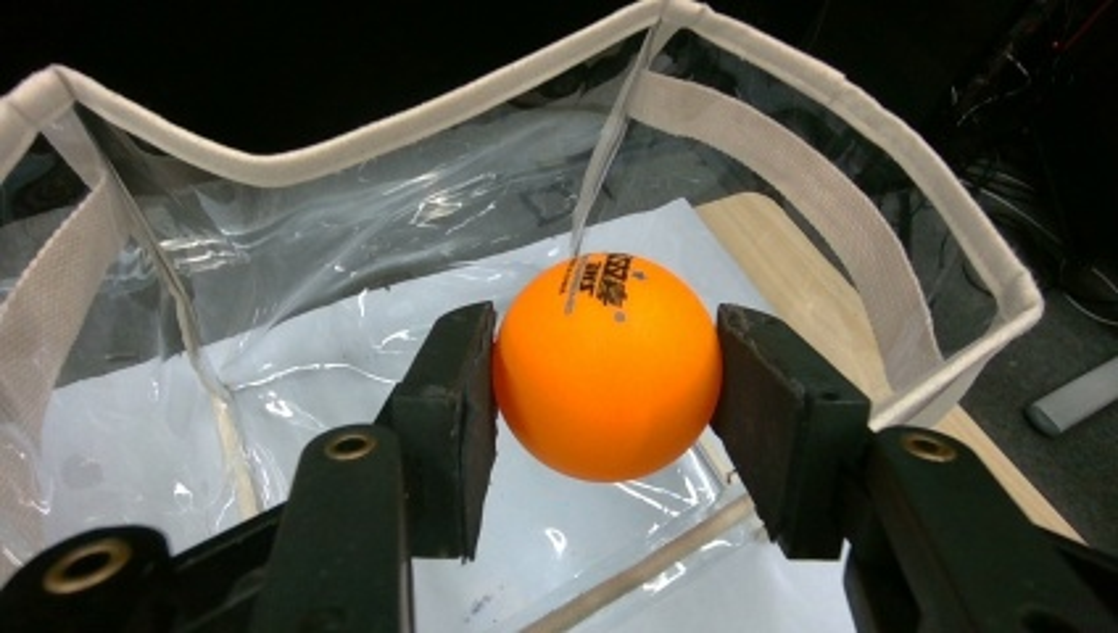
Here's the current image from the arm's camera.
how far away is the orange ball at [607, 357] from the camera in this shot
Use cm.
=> 7.2
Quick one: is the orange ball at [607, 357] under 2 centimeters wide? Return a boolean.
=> false
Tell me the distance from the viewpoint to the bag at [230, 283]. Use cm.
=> 27.3
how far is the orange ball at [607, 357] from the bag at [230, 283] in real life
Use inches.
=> 10.2
